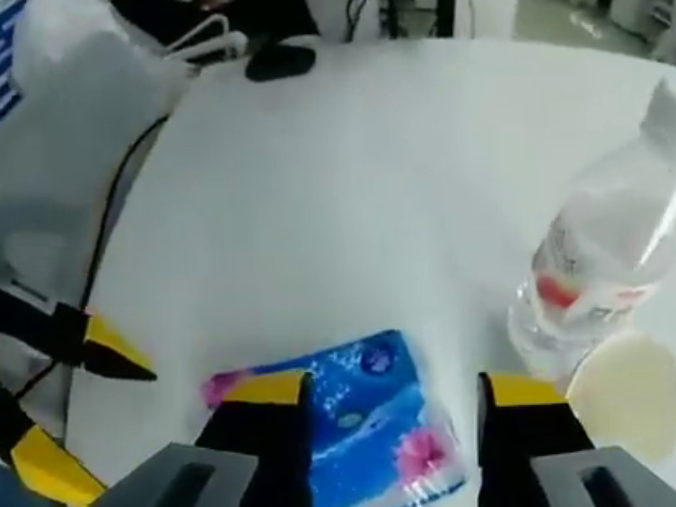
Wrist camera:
[request] How far would I have to move to get from the surface at (x=129, y=73) to the surface at (x=431, y=155) in a straight line?
A) 43.8 cm
B) 85.6 cm
[reply] A
[request] What depth would a depth sensor at the camera report for the surface at (x=129, y=73)?
A) 64.1 cm
B) 105.6 cm
C) 39.0 cm
D) 173.8 cm
[reply] C
[request] Depth estimate for the surface at (x=431, y=155), please.
A) 51.6 cm
B) 29.9 cm
C) 17.4 cm
D) 89.0 cm
[reply] B
